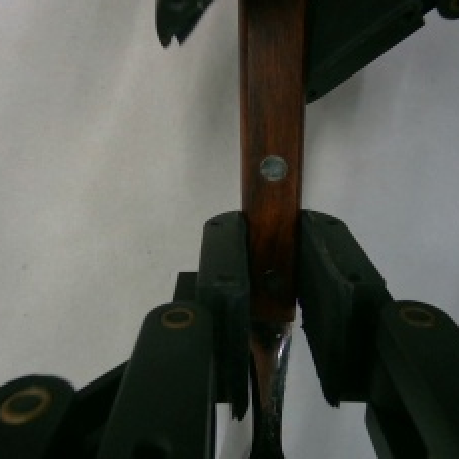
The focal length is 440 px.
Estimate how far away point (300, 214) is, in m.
0.09
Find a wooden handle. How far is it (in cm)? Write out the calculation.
Position in the image: (278, 168)
Endpoints: (242, 148), (300, 148)
Apparent size = 300 − 242 = 58 px
Physical size ≈ 1.1 cm
Distance from the camera = focal length × physical size / apparent size = 440 × 1.1 / 58 = 8.3 cm
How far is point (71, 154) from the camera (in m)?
0.13
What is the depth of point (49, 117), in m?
0.13
